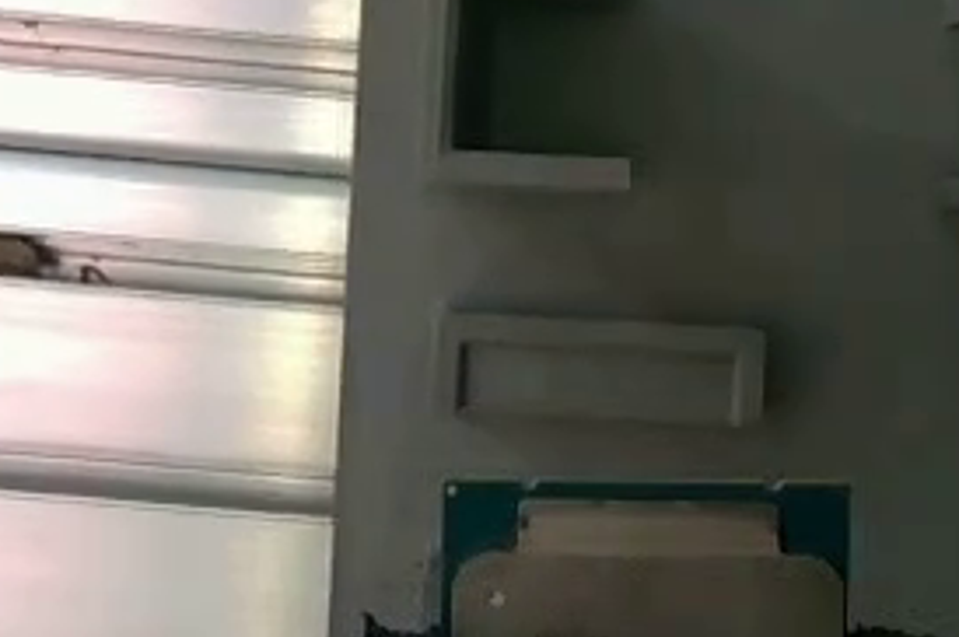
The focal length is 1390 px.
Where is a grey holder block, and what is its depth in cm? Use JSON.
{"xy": [505, 362], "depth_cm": 24.2}
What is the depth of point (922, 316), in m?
0.256
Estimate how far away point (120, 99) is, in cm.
25.8
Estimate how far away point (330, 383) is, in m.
0.258
